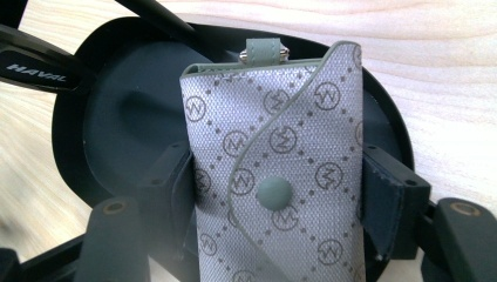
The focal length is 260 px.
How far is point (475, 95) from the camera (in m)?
0.122
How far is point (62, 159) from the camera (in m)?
0.232
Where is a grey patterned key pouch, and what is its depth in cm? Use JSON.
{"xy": [273, 108], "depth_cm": 7.7}
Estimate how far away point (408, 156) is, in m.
0.114
